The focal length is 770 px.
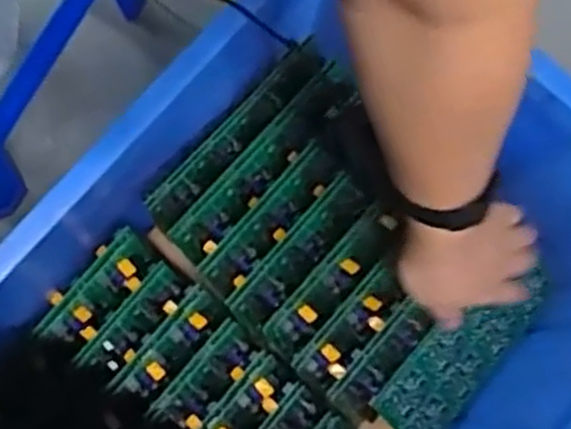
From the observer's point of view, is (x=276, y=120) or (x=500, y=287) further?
(x=276, y=120)

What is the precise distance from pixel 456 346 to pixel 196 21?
0.503 m

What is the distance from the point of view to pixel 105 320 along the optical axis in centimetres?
67.3

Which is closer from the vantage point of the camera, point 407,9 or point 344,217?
point 407,9

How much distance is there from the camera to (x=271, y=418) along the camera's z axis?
67.1 cm

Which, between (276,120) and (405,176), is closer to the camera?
(405,176)

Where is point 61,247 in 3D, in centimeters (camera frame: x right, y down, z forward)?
(-19.3, 2.9, 66.2)

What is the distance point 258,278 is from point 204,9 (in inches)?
16.26

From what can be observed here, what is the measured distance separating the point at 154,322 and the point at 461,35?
424mm

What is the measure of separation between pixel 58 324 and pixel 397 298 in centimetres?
30.2

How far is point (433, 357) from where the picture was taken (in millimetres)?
720

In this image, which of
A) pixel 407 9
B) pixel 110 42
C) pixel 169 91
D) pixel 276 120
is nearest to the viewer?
pixel 407 9

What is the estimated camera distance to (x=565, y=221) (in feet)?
2.263

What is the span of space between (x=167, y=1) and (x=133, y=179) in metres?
0.350

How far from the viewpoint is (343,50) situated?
703 millimetres

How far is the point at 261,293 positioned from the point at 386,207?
0.137 m

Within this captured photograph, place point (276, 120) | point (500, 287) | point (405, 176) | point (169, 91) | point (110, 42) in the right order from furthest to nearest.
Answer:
point (110, 42) > point (276, 120) > point (500, 287) > point (169, 91) > point (405, 176)

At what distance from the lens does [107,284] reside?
26.36 inches

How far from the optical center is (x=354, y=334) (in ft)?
2.273

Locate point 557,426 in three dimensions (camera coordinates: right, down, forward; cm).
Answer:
(21.0, 16.3, 60.0)

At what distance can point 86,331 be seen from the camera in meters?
0.665

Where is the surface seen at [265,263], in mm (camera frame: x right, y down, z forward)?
(-18, 44, 689)

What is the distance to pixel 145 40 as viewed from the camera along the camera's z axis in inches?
37.41
